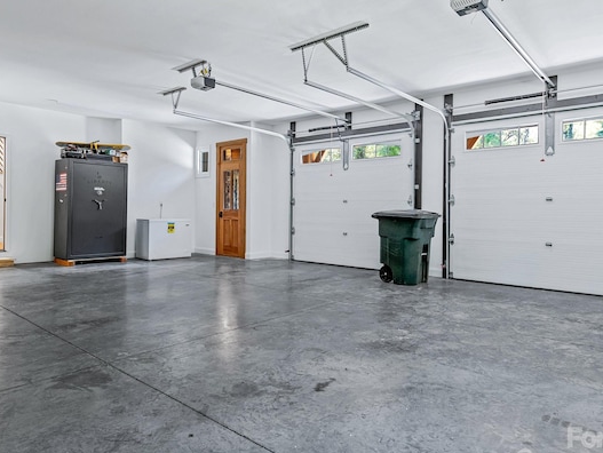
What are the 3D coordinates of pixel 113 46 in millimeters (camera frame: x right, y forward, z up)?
(-2079, 4657, 2005)

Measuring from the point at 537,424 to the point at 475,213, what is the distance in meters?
4.40

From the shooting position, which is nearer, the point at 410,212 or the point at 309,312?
the point at 309,312

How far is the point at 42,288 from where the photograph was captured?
209 inches

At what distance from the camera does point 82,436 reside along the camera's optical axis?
1904 millimetres

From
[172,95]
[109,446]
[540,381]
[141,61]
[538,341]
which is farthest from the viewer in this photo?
[172,95]

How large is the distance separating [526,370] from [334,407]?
1367mm

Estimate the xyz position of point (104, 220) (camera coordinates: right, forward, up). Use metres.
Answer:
(-3.59, 7.72, 0.12)

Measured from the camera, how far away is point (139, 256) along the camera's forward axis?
858 centimetres

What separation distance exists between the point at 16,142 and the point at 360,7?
6689mm

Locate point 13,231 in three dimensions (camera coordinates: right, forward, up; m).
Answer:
(-4.99, 7.40, -0.09)

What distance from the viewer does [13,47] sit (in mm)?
4767

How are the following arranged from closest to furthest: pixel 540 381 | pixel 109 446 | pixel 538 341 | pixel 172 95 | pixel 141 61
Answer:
pixel 109 446, pixel 540 381, pixel 538 341, pixel 141 61, pixel 172 95

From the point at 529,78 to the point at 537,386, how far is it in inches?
177

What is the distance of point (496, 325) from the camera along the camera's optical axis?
368 centimetres

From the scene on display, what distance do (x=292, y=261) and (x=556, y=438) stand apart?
658 cm

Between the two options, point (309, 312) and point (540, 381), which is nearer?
point (540, 381)

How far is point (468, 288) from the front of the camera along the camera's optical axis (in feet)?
17.8

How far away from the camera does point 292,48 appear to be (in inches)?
180

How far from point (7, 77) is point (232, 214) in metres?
4.39

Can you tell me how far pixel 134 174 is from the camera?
28.5 feet

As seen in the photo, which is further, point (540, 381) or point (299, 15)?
point (299, 15)

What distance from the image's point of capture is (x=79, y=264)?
747 cm
